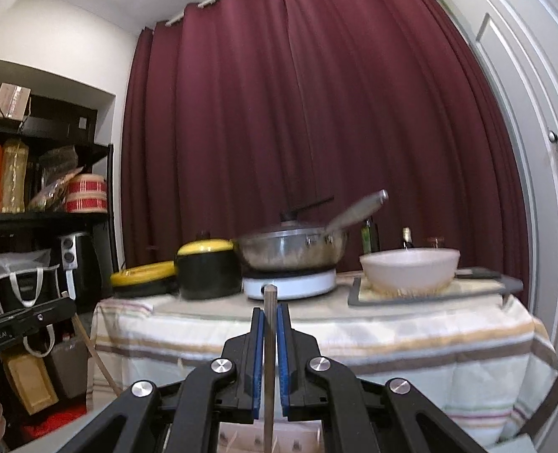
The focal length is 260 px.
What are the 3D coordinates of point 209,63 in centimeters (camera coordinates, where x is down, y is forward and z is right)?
(-86.5, 111.9, -34.9)

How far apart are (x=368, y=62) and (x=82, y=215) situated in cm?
136.1

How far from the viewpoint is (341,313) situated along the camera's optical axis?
1.593 feet

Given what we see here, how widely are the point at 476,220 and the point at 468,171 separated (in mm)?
171

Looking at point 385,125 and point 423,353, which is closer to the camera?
point 423,353

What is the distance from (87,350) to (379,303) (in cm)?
106.4

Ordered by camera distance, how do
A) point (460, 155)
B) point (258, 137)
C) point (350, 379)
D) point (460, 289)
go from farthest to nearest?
point (258, 137)
point (460, 155)
point (460, 289)
point (350, 379)

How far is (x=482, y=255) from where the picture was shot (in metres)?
0.668

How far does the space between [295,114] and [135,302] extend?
908 millimetres

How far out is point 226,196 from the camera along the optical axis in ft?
3.621

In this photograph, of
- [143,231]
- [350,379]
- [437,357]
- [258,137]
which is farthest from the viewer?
[143,231]

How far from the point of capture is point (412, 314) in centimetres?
42.0

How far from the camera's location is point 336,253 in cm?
59.9

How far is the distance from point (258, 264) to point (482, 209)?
29.32 inches

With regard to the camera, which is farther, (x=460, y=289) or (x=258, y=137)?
(x=258, y=137)

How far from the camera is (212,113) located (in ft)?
3.644

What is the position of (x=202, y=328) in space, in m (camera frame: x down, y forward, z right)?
(0.234, 0.543, -0.177)

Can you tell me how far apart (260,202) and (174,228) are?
1.482 ft

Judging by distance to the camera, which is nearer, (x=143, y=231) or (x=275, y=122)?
(x=275, y=122)

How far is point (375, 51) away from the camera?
2.750ft

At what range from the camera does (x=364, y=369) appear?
1.227ft

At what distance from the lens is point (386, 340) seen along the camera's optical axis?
38.2cm

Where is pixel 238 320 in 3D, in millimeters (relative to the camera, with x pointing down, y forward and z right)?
(212, 545, -90)
